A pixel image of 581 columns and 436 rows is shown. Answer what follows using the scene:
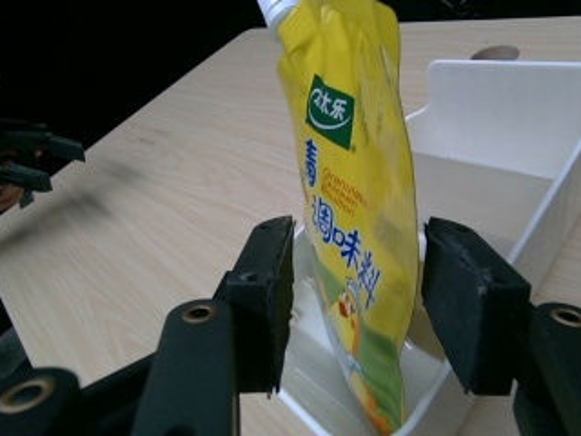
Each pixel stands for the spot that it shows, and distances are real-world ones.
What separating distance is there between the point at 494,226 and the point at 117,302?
33.2 centimetres

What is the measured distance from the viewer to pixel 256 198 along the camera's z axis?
1.321 feet

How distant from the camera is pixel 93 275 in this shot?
0.429 m

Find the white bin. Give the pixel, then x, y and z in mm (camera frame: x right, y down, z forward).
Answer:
(525, 117), at (154, -66, 246)

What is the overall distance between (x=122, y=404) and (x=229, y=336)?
20mm

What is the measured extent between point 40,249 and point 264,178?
0.309 metres

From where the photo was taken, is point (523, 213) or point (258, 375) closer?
point (258, 375)

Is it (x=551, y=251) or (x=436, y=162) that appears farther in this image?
(x=436, y=162)

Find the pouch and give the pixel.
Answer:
(354, 182)

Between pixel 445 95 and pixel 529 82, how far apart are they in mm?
61

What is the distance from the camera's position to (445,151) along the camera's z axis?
1.033 ft

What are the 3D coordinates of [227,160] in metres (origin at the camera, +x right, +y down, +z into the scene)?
(-0.074, -0.068, 0.479)

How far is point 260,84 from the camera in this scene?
1.947 ft

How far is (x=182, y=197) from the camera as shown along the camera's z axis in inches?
18.22

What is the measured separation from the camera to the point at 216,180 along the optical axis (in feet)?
1.500

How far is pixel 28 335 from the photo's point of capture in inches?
15.88

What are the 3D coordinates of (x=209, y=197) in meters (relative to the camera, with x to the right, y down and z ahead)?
(-0.087, -0.023, 0.440)

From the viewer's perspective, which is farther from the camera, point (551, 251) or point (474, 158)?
point (474, 158)

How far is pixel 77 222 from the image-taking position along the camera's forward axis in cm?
52.6
